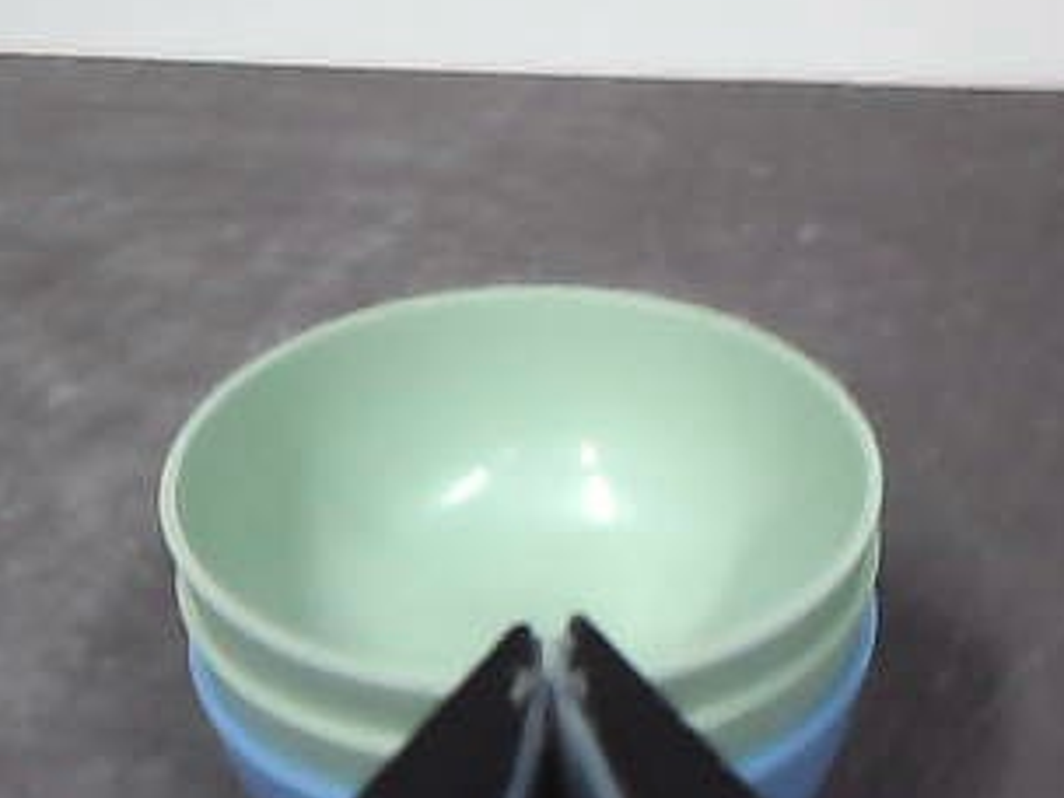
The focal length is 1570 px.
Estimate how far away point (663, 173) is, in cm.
67.1
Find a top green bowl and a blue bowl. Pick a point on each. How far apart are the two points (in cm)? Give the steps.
Top green bowl: at (519, 474), depth ≈ 36.2 cm
Blue bowl: at (806, 733), depth ≈ 27.6 cm
Difference in the image plane ≈ 6.5 cm
Depth difference = 36.2 − 27.6 = 8.6 cm
Straight-line distance = √(difference in the image plane² + depth difference²) = √(6.5² + 8.6²) = 10.8 cm
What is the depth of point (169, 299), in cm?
57.9
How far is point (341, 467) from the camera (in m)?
0.348
